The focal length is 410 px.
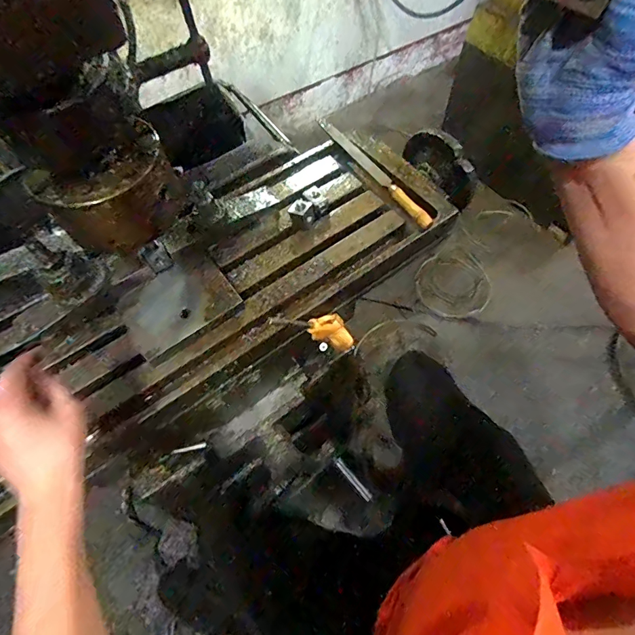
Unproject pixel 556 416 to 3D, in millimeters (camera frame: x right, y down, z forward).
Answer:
(734, 299, 1284)

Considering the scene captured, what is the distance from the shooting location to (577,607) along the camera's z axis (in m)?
0.21

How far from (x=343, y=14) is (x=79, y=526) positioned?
1.97m

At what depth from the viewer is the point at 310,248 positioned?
1.837 feet

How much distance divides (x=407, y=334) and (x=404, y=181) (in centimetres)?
87.6

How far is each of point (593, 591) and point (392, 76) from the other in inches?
90.55

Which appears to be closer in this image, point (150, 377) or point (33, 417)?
point (33, 417)

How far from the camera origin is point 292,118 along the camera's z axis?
1902 mm

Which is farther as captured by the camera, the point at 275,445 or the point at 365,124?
the point at 365,124

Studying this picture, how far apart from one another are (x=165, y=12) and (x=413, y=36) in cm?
119.6

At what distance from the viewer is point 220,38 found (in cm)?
144.2

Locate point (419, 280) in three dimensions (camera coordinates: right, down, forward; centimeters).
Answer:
(37.5, -13.9, 150.4)

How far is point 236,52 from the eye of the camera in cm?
152.1

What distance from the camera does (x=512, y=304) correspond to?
138.3 cm

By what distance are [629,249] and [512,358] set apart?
45.21 inches

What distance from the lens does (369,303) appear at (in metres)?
1.48

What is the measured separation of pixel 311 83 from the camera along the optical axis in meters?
1.84

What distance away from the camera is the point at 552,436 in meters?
1.28

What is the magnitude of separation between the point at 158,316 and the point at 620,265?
0.46 meters

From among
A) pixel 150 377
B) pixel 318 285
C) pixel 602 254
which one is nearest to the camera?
pixel 602 254

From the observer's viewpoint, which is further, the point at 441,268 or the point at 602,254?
the point at 441,268

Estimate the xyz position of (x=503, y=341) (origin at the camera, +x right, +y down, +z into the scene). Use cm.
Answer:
(61.9, 7.6, 137.0)

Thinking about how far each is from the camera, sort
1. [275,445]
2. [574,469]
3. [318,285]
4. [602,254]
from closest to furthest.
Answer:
[602,254] → [318,285] → [275,445] → [574,469]
